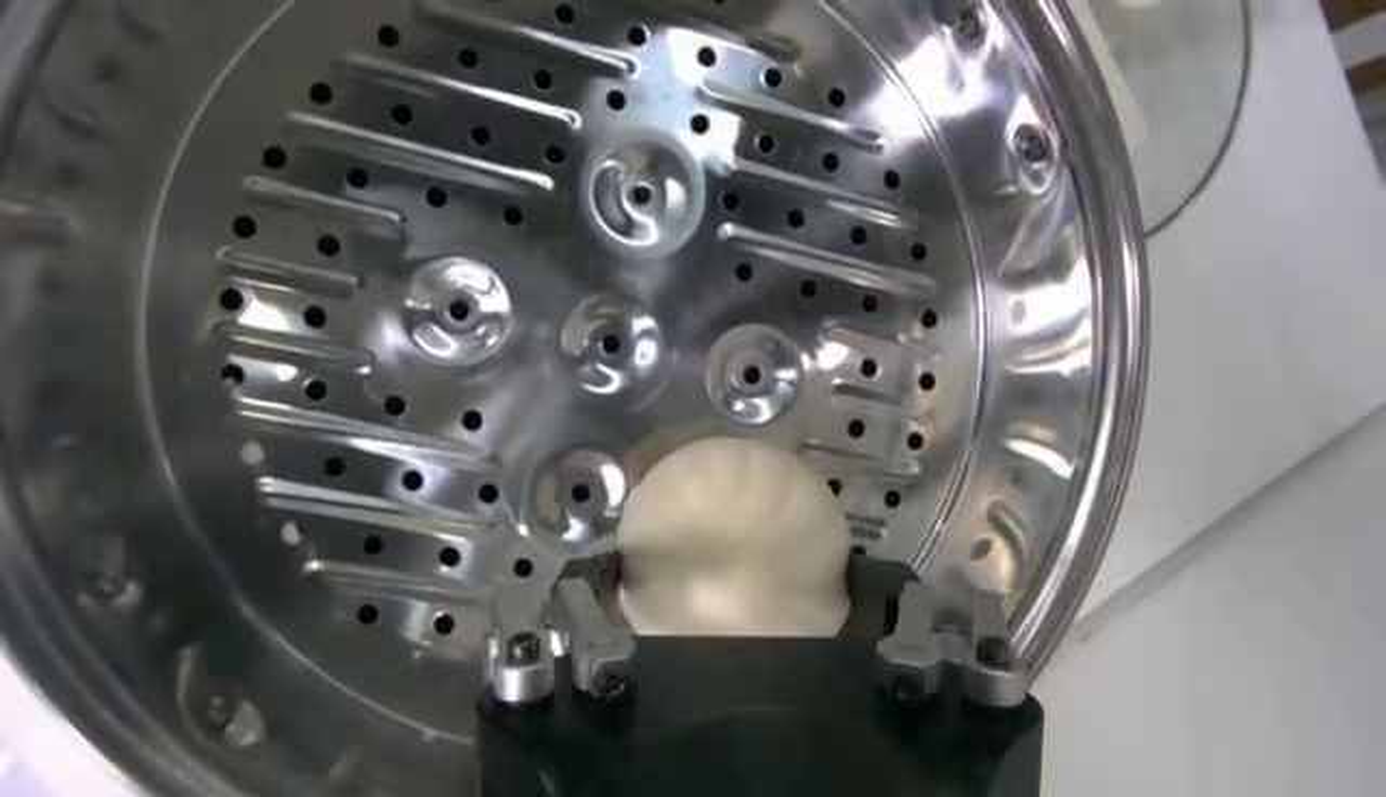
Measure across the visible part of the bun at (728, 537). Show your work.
Real size ≈ 7.5 cm
Opposite edges: (618, 537), (847, 537)
Apparent size = 847 − 618 = 229 px
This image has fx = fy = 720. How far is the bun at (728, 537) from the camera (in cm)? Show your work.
Depth = focal length × real size ÷ apparent size = 720 × 7.5 ÷ 229 = 23.6 cm
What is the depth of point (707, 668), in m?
0.15
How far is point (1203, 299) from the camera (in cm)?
49.1
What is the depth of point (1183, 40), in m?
0.48
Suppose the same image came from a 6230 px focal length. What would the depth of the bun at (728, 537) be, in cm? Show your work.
Depth = focal length × real size ÷ apparent size = 6230 × 7.5 ÷ 229 = 204.0 cm
